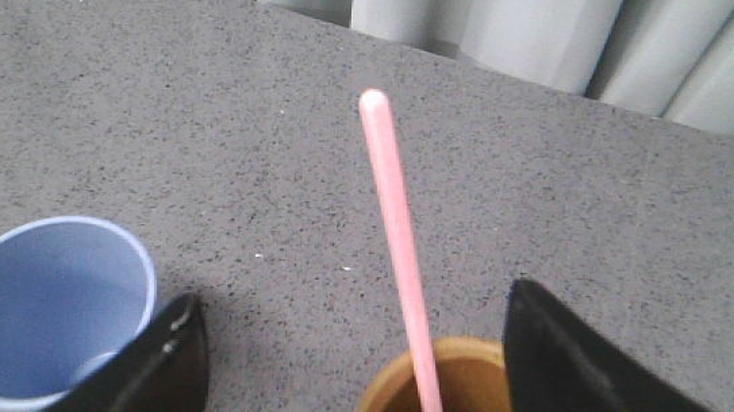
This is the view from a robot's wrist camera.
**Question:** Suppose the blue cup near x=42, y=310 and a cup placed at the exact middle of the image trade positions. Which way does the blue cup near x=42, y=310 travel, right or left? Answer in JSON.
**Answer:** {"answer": "right"}

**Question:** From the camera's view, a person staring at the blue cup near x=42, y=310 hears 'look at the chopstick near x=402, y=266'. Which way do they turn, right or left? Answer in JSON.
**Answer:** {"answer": "right"}

